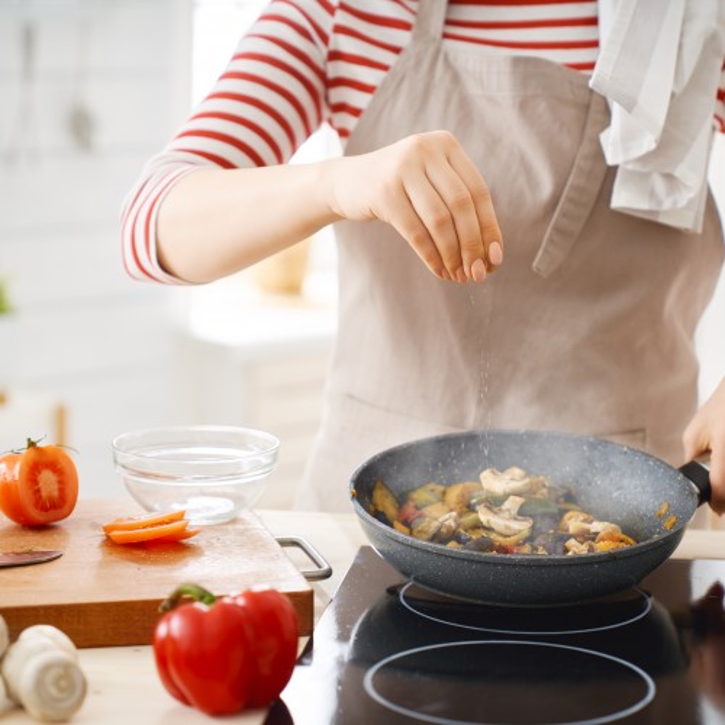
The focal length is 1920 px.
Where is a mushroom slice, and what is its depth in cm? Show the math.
Pixel: (509, 482)
Edges: (482, 480), (543, 482)
Size in the image = √((543 - 482)² + (482 - 480)²) = 61 px
Actual size ≈ 4.9 cm
Distance from the camera = focal length × actual size / size in the image = 1920 × 4.9 / 61 = 154.2 cm
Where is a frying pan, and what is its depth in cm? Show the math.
Pixel: (564, 466)
Edges: (355, 512), (709, 495)
Size in the image = √((709 - 355)² + (512 - 495)²) = 354 px
Actual size ≈ 28.7 cm
Distance from the camera = focal length × actual size / size in the image = 1920 × 28.7 / 354 = 155.7 cm
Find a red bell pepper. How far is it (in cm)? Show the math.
Pixel: (226, 648)
Edges: (154, 656), (296, 641)
Size in the image = √((296 - 154)² + (656 - 641)²) = 143 px
Actual size ≈ 9.3 cm
Distance from the camera = focal length × actual size / size in the image = 1920 × 9.3 / 143 = 124.9 cm
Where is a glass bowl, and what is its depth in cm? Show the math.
Pixel: (196, 469)
Edges: (116, 467), (271, 470)
Size in the image = √((271 - 116)² + (470 - 467)²) = 155 px
Actual size ≈ 12.6 cm
Distance from the camera = focal length × actual size / size in the image = 1920 × 12.6 / 155 = 156.1 cm
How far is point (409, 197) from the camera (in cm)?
141.7
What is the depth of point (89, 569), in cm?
143.2
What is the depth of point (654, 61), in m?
1.703
